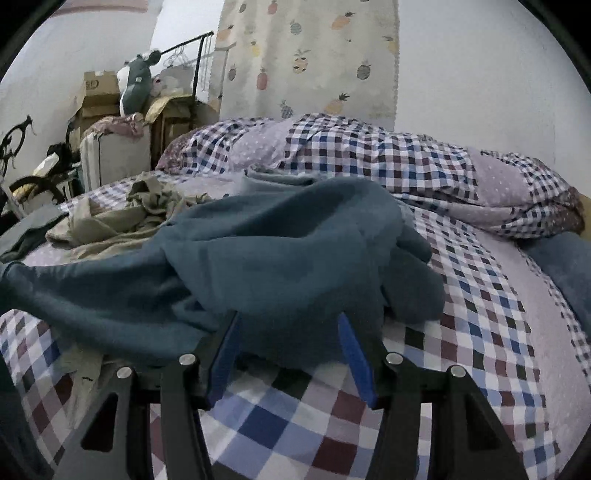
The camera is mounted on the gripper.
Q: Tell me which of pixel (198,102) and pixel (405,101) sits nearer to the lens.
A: pixel (405,101)
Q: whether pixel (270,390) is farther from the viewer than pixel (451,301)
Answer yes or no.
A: no
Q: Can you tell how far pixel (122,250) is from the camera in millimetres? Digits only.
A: 263
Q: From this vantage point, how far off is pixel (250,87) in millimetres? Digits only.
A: 1085
